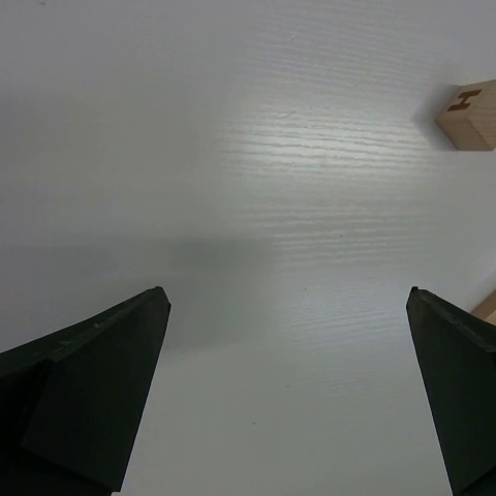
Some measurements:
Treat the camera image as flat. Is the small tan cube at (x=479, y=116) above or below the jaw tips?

above

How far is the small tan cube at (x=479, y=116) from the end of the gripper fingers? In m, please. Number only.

0.165

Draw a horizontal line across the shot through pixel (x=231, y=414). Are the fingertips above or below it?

above

